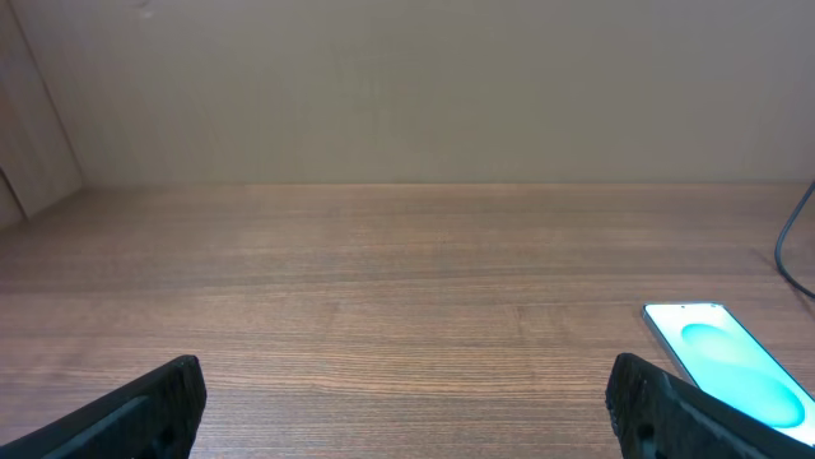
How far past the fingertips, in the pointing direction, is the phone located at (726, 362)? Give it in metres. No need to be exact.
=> 0.16
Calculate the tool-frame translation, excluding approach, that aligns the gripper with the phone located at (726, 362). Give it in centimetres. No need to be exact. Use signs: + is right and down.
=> [24, 15]
